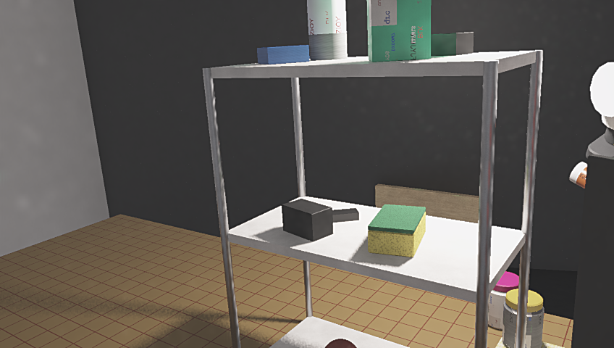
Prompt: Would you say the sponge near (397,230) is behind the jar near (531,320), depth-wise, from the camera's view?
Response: nope

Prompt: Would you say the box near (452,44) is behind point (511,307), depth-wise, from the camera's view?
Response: nope

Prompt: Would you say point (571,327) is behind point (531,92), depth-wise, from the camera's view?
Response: yep

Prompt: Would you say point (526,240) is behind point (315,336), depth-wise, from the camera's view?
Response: nope

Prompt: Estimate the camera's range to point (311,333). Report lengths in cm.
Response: 99.2 centimetres

